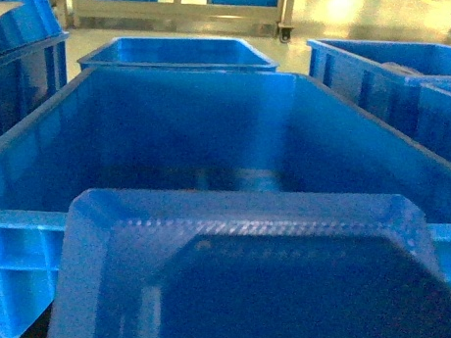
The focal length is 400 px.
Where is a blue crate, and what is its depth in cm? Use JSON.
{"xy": [127, 53], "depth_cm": 98.3}
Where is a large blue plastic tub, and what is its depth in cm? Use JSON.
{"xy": [184, 286], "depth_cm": 7.0}
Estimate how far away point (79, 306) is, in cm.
7.4
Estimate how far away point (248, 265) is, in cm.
7.4
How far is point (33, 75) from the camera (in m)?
0.777
